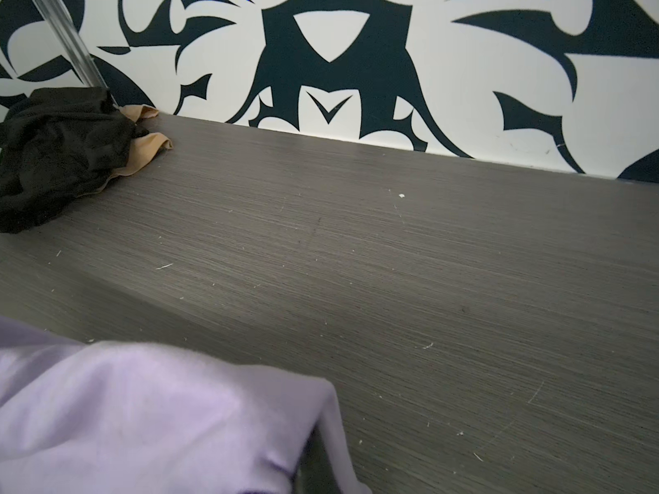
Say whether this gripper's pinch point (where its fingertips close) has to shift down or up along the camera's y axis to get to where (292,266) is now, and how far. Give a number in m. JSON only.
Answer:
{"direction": "up", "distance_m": 0.027}

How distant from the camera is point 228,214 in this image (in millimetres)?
411

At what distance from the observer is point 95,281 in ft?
1.136

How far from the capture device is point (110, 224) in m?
0.409

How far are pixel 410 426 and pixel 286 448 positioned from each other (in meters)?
0.226

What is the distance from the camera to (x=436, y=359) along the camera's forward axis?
0.286 m

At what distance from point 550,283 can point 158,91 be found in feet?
2.507

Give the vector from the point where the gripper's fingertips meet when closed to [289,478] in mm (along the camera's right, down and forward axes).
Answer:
(5, 0, -29)

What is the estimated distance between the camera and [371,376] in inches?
10.88

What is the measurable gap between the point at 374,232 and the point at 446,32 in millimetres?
263

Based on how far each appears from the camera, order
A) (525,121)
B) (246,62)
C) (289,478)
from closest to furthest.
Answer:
(289,478), (525,121), (246,62)

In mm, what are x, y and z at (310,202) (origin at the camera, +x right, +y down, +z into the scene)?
(-32, -63, 418)

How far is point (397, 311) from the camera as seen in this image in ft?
1.034

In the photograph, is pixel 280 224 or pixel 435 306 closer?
pixel 435 306

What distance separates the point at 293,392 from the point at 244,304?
255 mm

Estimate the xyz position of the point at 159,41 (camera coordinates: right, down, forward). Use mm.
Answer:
(-332, -375, 499)

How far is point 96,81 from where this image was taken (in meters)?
0.599

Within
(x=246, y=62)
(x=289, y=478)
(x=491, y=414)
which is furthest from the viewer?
(x=246, y=62)

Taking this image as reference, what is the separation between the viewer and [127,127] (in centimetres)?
45.4

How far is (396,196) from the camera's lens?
0.419 m

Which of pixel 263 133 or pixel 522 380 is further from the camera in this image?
pixel 263 133

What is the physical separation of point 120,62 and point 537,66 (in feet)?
2.491

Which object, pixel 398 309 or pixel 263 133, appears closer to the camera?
pixel 398 309

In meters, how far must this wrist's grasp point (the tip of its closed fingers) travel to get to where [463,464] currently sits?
0.222

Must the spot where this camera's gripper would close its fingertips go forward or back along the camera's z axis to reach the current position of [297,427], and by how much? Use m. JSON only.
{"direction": "back", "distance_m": 0.019}

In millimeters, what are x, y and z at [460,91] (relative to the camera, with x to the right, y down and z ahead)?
(185, -212, 433)

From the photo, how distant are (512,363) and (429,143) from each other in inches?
13.37
